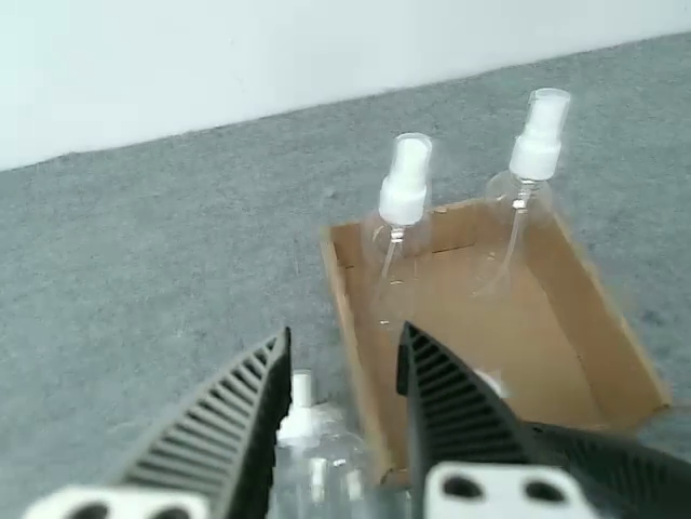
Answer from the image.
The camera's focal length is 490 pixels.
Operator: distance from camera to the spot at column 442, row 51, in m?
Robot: Estimated at 0.50 metres.
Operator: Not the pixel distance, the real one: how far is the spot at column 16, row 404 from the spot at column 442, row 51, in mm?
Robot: I'd say 481 millimetres.
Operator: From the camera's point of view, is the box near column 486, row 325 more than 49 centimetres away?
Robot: No.
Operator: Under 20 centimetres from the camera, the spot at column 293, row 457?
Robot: No.
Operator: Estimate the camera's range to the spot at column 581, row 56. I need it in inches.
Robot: About 21 inches.
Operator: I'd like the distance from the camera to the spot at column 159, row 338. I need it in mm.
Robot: Looks like 349 millimetres.
